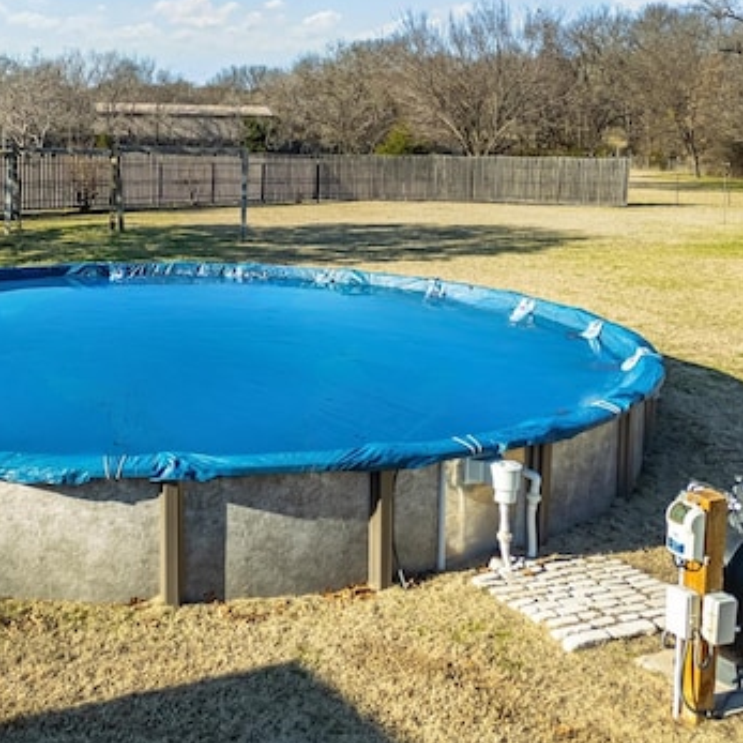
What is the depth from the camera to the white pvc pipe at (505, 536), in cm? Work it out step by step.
Opposite edges: (504, 503), (505, 569)
Physical size parallel to the image plane ≈ 34.9 cm
Size in pixels = √((505 − 504)² + (569 − 503)²) = 66 px
Focal length ≈ 960 px
Distance from the camera = focal length × physical size / size in pixels = 960 × 34.9 / 66 = 507.6 cm
